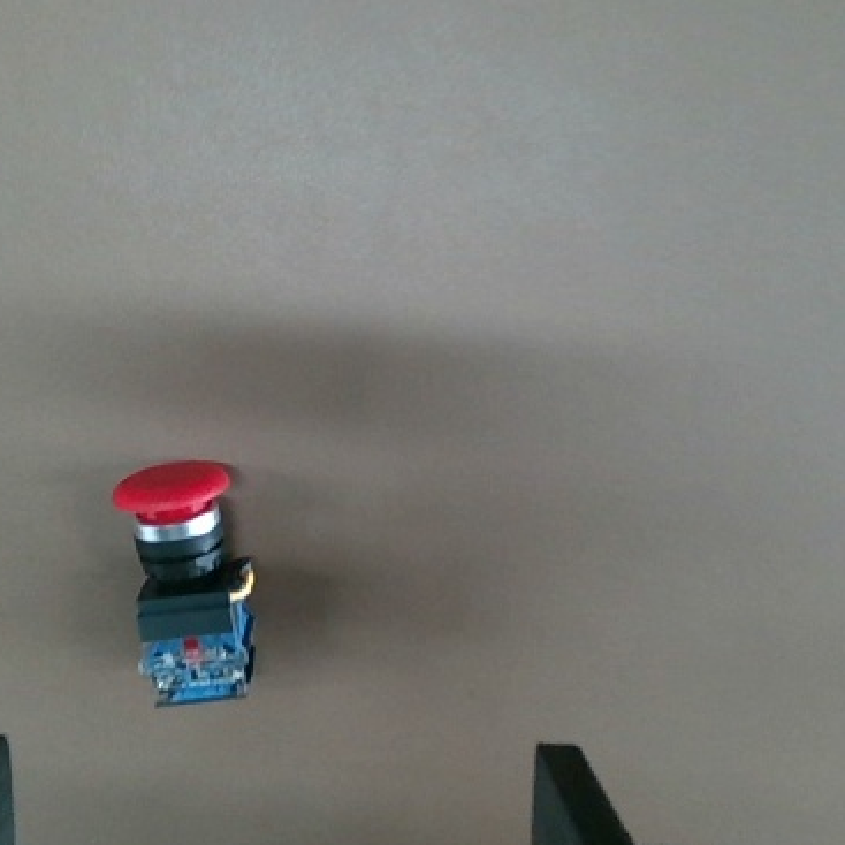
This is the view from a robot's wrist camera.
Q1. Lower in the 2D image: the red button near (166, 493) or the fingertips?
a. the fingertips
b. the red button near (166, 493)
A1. a

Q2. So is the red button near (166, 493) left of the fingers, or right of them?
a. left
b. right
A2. a

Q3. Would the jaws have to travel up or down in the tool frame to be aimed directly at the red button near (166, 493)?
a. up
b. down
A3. a

